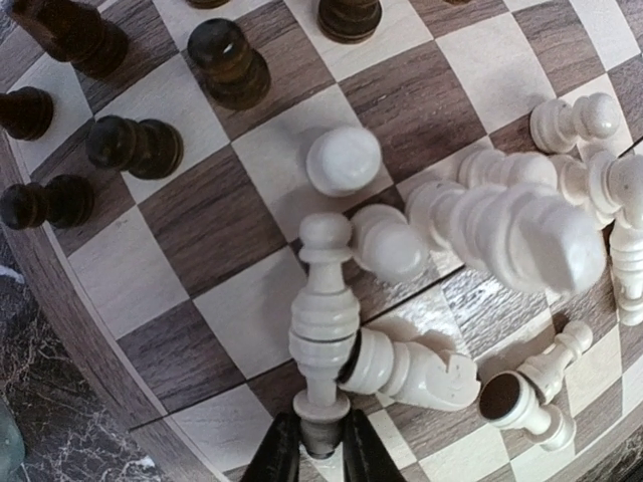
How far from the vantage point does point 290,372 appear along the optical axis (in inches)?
3.63

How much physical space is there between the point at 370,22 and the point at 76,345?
12.6 centimetres

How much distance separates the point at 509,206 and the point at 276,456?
6.9 cm

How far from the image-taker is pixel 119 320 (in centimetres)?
8.9

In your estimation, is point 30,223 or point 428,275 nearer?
point 30,223

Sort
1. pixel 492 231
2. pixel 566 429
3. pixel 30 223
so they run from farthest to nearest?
pixel 566 429
pixel 30 223
pixel 492 231

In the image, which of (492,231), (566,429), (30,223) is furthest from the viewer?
(566,429)

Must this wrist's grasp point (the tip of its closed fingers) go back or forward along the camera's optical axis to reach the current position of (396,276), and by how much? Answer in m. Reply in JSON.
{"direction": "back", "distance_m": 0.031}

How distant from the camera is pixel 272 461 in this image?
6.6 cm

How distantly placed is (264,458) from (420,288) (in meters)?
0.06

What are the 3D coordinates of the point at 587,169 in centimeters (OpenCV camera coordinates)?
(6.4, -1.7, 6.2)

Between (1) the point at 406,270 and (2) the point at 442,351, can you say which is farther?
(2) the point at 442,351

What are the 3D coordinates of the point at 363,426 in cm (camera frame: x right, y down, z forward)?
(1.3, 4.7, 8.0)

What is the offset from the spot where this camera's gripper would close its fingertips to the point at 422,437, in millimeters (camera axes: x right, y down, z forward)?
(34, 10, 5)

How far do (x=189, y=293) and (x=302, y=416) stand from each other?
4.4 cm

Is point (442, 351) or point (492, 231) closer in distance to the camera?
point (492, 231)

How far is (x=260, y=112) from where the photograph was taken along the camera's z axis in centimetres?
8.1

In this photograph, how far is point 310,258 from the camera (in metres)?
0.07

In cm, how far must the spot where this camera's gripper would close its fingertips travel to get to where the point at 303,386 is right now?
1.4

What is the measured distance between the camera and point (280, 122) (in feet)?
0.27

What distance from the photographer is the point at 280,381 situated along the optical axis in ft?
0.30

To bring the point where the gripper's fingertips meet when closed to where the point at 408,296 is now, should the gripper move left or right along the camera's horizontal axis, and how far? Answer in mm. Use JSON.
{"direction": "right", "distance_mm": 23}

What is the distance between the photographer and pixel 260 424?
0.10 metres

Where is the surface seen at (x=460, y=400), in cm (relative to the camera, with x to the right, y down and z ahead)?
(3.9, 4.1, 7.9)

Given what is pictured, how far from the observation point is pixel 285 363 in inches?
3.61

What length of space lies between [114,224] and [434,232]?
83 millimetres

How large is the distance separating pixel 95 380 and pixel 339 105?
0.11m
